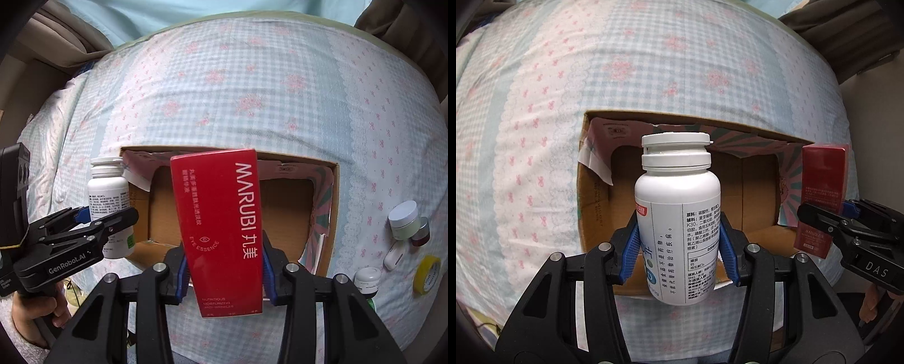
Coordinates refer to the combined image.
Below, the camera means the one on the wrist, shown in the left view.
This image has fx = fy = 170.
**Question:** How wide is the red MARUBI carton at (221, 224) where the fingers would close on it in centimetres? Leave out the unit.
**Answer:** 4.0

**Question:** I'm trying to figure out if the red MARUBI carton at (221, 224) or the bed at (252, 84) is closer to the camera. Which?
**Answer:** red MARUBI carton

**Question:** Estimate the true distance between the bed at (252, 84) and the red MARUBI carton at (221, 224). (Unit: centimetres) Leave out the unit.
**Answer:** 31.6

